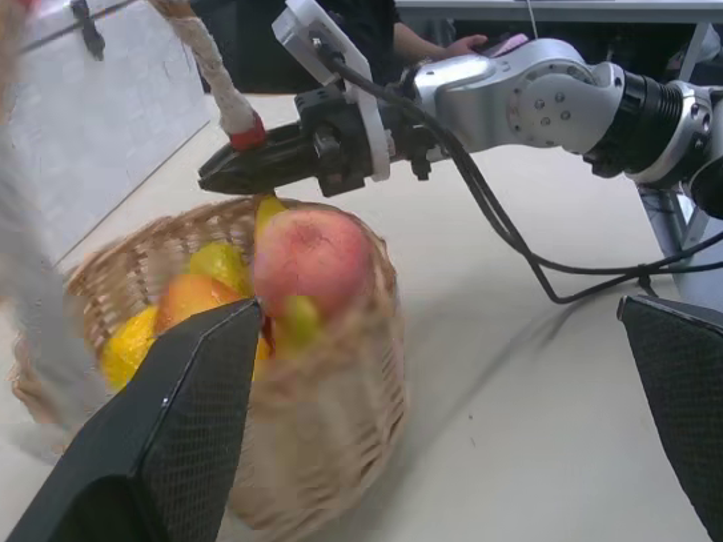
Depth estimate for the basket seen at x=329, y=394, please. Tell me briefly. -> From the lens, the basket seen at x=329, y=394 is about 21.1cm away.
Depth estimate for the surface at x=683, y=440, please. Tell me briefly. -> From the lens, the surface at x=683, y=440 is about 7.9cm away.
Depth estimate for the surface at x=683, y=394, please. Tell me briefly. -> From the lens, the surface at x=683, y=394 is about 8.0cm away.
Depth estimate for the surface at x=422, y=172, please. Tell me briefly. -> From the lens, the surface at x=422, y=172 is about 32.0cm away.
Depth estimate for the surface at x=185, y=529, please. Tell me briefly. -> From the lens, the surface at x=185, y=529 is about 6.5cm away.
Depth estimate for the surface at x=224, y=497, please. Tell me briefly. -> From the lens, the surface at x=224, y=497 is about 7.8cm away.
